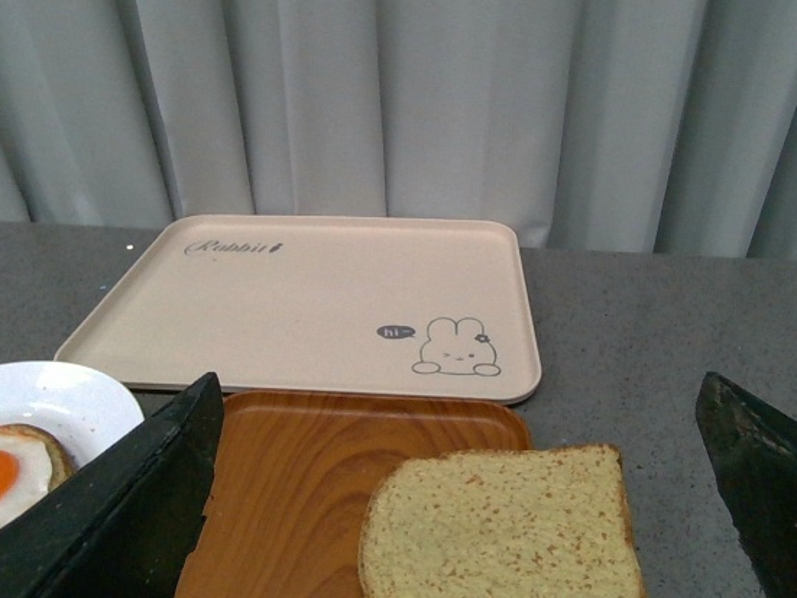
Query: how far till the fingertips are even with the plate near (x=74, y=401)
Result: 21.3 cm
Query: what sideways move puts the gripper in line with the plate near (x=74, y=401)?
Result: 23.3 cm left
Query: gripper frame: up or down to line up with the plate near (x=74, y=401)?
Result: down
